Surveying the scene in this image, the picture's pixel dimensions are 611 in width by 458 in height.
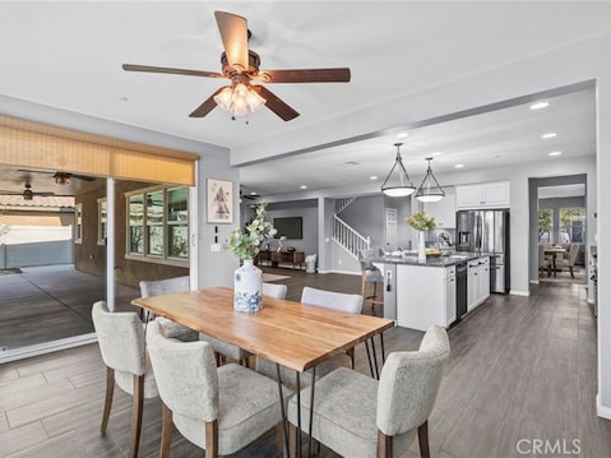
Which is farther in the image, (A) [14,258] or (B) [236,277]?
(A) [14,258]

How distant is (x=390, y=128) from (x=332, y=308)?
78.0 inches

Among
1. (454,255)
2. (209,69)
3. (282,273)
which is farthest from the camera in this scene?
(282,273)

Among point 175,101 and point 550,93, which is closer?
point 550,93

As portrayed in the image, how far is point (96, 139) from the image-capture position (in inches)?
135

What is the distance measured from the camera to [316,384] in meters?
1.71

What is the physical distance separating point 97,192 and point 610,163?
4.79 meters

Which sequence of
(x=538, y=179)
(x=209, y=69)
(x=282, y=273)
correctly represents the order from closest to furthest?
(x=209, y=69), (x=538, y=179), (x=282, y=273)

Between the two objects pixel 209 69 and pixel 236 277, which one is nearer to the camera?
pixel 236 277

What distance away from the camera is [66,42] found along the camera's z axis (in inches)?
84.2

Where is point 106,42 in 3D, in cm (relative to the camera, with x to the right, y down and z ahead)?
(-140, -131, 217)

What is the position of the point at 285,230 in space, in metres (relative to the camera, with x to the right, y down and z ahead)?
(-0.82, 0.04, 12.18)

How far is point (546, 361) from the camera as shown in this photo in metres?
3.39

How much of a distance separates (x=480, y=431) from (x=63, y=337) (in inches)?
157

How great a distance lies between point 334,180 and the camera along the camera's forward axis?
8589 millimetres

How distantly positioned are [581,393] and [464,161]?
4627 mm

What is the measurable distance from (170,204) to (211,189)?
68 centimetres

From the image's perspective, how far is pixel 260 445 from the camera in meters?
1.90

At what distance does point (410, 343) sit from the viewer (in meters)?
3.92

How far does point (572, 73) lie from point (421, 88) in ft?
3.41

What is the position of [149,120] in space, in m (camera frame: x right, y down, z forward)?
(-1.87, -1.30, 3.74)

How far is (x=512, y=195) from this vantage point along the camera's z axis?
7159mm

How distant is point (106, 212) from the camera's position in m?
3.71
